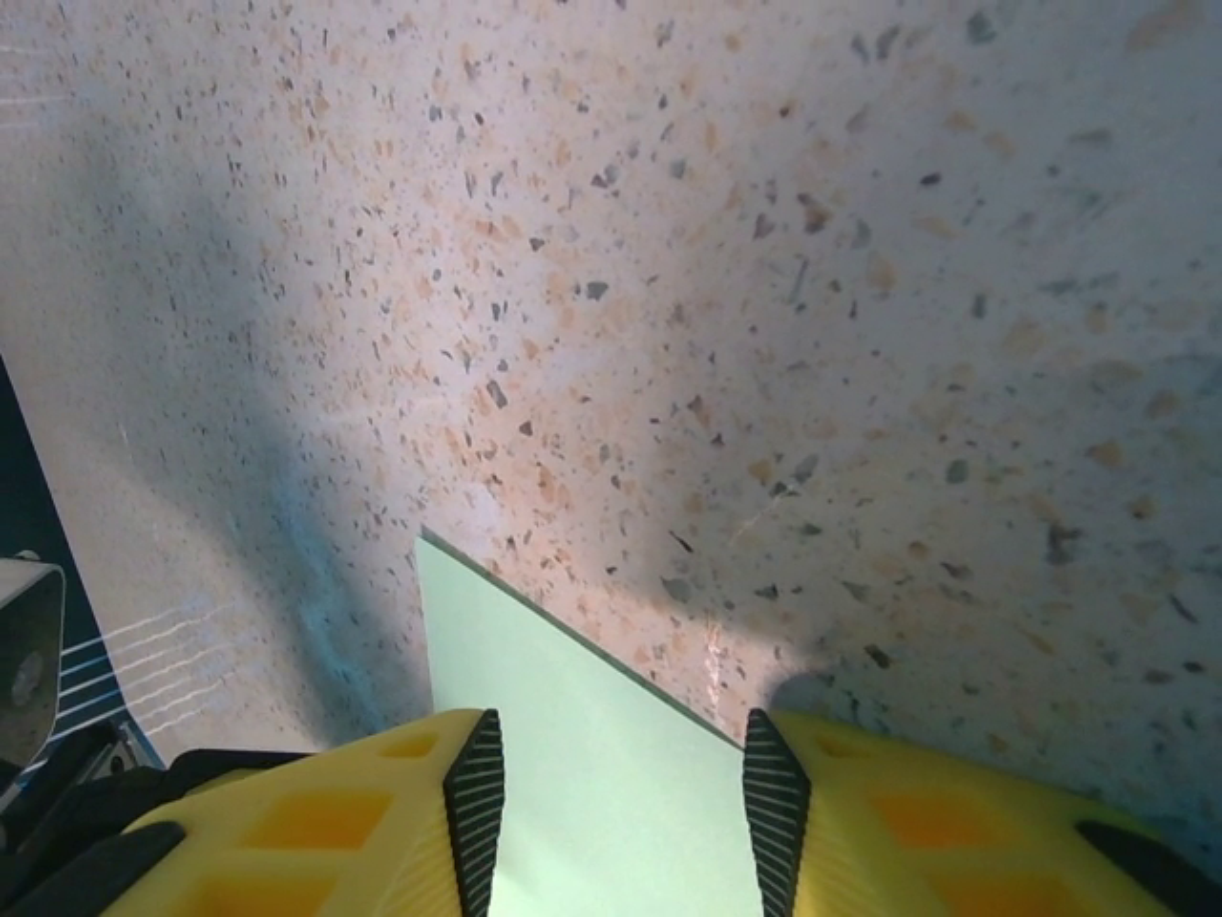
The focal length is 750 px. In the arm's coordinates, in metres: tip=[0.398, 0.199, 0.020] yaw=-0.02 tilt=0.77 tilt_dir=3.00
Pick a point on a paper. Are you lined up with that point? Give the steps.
Paper: at (573, 744)
Spot straight below the gripper: (690, 694)
Gap right in the image ≈ -0.026 m
Gap up in the image ≈ -0.025 m
Image right, in the arm's axes = (cos(yaw), sin(yaw)) = (cos(-0.02), sin(-0.02)) = (1.000, -0.020)
Image up, in the arm's axes = (-sin(yaw), cos(yaw)) = (0.020, 1.000)
Move = gap right * image right + gap up * image up = -0.026 * (1.000, -0.020) + (-0.025) * (0.020, 1.000) = (-0.026, -0.024) m
Goal = tip + move = (0.398, 0.199) + (-0.026, -0.024) = (0.372, 0.175) m
Length of the move = sqrt((-0.026)^2 + (-0.024)^2) = 0.035 m
Lined up (within 0.02 m)? 0.035 >= 0.02, so no
